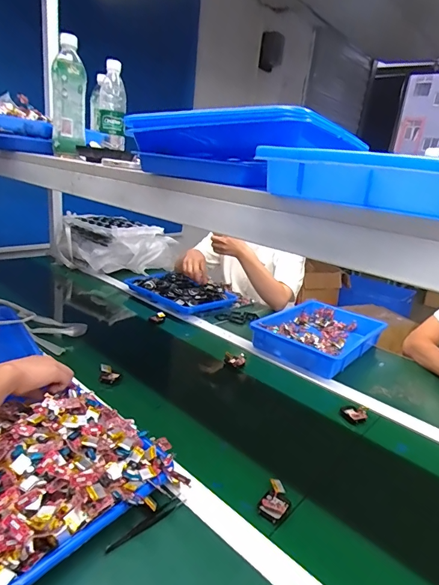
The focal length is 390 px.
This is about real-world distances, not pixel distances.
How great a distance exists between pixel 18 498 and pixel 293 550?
1.090 ft

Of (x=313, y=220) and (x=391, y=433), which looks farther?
(x=391, y=433)

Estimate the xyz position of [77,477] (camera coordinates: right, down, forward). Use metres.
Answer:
(-0.168, 0.218, 0.454)

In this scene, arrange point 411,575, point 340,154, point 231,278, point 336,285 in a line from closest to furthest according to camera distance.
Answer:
point 340,154
point 411,575
point 231,278
point 336,285

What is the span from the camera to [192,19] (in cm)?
208.5

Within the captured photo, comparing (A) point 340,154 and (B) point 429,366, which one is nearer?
(A) point 340,154

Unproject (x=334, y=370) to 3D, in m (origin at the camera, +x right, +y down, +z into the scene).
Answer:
(0.254, 0.173, 0.851)

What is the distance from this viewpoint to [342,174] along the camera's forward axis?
0.338 meters

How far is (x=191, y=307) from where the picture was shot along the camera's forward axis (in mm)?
1107

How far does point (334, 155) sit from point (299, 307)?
89.1cm

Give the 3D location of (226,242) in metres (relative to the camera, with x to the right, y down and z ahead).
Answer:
(0.021, -0.148, 1.151)

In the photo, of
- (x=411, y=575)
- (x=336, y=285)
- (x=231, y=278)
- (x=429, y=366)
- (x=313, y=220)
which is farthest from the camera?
(x=336, y=285)

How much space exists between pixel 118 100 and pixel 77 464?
0.785m

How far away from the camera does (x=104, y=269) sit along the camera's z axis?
54.14 inches

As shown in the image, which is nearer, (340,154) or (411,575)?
(340,154)

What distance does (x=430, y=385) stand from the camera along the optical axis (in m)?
0.885

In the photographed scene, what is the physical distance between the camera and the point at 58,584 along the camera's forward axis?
408 millimetres

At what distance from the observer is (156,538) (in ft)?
1.525

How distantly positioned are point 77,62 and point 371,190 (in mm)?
648

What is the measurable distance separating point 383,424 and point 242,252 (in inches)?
24.06

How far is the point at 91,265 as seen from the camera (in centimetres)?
137.6

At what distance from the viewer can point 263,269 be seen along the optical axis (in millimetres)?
1166

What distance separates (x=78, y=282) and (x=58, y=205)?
0.961 feet
